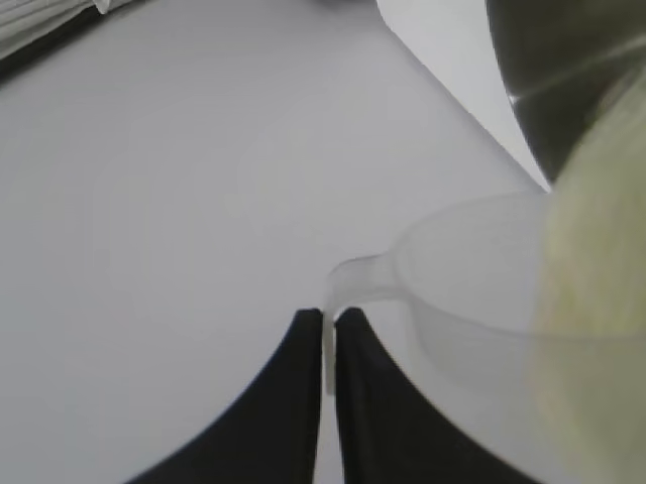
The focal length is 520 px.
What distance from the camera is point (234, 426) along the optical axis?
75 millimetres

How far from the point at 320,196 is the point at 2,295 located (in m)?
0.330

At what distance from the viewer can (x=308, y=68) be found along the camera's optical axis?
2.264 feet

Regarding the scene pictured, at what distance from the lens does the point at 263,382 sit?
0.294ft

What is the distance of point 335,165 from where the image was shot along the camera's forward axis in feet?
1.923

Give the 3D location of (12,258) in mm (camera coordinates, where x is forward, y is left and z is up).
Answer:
(540, 326, -31)

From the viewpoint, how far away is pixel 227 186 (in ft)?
1.897

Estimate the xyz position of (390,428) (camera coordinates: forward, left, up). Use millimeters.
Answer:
(74, -9, -28)

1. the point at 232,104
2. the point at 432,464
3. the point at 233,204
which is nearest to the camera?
the point at 432,464

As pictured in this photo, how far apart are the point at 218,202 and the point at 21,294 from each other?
0.210 m

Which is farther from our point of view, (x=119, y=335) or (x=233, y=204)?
(x=233, y=204)

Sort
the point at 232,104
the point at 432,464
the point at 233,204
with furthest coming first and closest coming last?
the point at 232,104, the point at 233,204, the point at 432,464

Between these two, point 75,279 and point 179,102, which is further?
point 179,102

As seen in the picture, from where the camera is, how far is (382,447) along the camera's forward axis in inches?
2.69

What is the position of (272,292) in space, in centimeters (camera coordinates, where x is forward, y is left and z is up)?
(49.3, 5.4, -6.1)

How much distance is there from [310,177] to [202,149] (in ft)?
0.454

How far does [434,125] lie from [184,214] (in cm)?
29.9

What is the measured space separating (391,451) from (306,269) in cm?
43.9

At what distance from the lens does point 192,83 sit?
69.0 centimetres

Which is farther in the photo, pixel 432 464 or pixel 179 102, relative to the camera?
pixel 179 102

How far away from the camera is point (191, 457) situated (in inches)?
2.60

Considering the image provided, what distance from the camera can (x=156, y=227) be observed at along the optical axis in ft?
1.805

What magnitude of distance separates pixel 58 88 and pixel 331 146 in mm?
392
